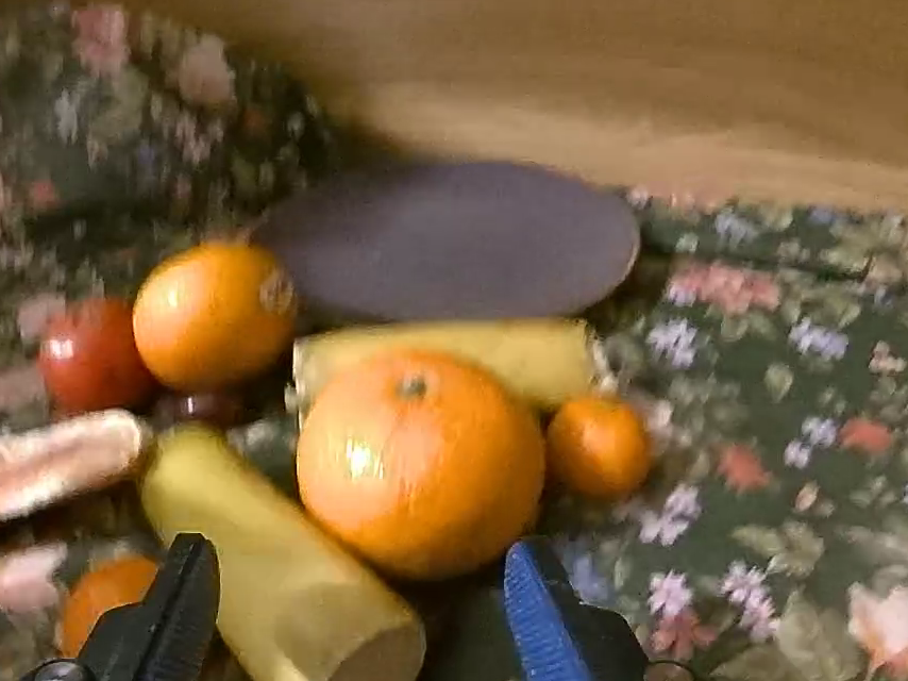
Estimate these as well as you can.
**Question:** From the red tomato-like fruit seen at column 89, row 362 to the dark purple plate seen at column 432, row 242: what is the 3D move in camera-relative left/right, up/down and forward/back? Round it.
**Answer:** 14 centimeters right; 7 centimeters up; 9 centimeters forward

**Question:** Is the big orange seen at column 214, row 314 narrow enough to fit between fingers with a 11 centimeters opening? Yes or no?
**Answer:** Yes

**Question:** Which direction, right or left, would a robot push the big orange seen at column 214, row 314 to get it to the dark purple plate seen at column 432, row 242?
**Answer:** Right

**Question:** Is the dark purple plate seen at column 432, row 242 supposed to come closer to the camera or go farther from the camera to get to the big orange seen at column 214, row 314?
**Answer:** Closer

